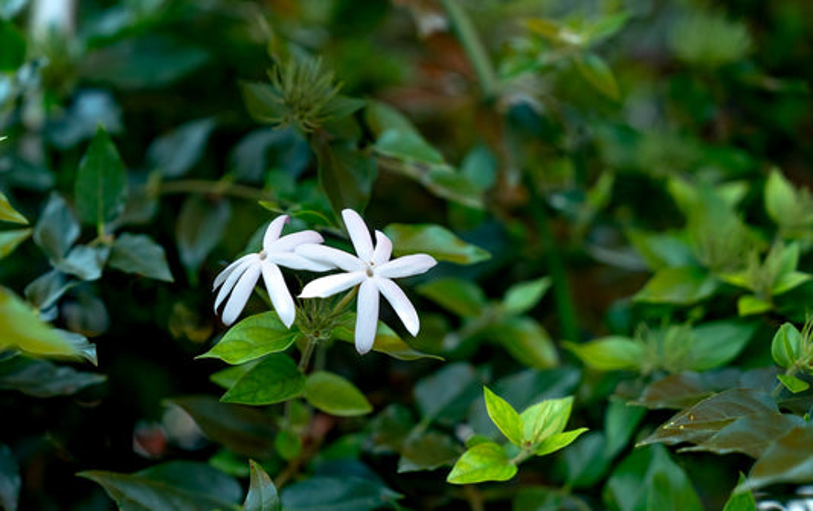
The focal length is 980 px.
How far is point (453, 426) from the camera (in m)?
0.35
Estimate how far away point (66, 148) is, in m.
0.42
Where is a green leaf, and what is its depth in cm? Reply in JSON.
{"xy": [232, 424], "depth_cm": 33.4}
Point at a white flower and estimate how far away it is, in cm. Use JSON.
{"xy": [368, 278], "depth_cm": 27.8}
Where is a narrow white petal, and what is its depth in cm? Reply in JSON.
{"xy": [366, 316], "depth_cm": 27.1}
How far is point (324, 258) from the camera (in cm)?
27.4
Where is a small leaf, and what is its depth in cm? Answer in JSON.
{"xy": [433, 243], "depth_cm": 31.7}
